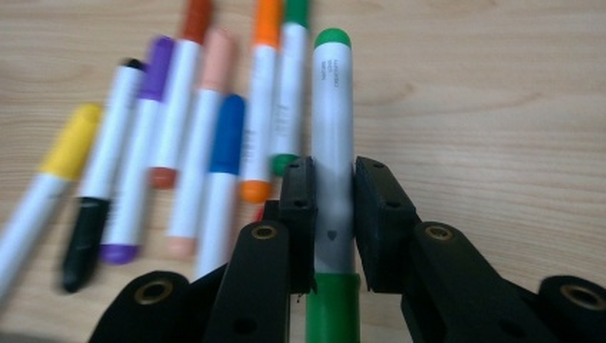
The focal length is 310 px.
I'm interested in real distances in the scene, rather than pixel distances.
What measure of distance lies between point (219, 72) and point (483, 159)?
0.150 meters

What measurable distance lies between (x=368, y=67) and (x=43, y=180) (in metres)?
0.191

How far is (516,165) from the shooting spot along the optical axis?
153 millimetres

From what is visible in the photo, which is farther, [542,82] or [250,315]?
[542,82]

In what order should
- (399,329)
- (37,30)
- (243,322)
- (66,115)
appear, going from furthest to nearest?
(37,30)
(66,115)
(399,329)
(243,322)

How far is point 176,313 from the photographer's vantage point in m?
0.053

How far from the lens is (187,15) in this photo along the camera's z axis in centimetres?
19.3

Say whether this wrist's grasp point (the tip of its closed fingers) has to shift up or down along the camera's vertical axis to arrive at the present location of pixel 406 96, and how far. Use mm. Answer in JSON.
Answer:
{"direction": "up", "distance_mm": 48}

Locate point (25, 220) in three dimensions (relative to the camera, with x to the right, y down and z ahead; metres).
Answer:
(-0.146, 0.026, 0.163)

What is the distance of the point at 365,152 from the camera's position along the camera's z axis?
6.50 inches

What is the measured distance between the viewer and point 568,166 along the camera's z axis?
150 millimetres

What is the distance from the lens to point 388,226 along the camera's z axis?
2.94 inches

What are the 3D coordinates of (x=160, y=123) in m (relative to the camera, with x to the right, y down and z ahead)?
(-0.079, -0.026, 0.172)

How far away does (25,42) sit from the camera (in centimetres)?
22.6

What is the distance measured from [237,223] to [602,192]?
0.572ft

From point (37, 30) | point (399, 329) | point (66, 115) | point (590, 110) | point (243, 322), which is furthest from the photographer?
point (37, 30)

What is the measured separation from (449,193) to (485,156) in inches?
1.08

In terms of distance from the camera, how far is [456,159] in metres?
0.157

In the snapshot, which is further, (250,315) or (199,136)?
(199,136)

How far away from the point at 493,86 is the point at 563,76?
3.6 cm

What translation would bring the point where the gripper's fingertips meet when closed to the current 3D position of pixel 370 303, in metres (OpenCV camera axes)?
(0.022, 0.053, 0.028)

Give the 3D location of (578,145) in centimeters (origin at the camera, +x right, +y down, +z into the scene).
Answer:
(13.6, -1.3, 15.2)

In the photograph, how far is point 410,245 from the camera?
72 millimetres

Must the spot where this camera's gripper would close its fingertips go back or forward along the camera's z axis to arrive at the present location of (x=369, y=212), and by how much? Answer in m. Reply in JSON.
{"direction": "back", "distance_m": 0.030}

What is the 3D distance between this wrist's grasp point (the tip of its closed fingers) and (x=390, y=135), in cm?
7.1

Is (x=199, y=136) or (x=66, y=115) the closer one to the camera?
(x=199, y=136)

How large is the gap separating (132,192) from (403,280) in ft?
0.464
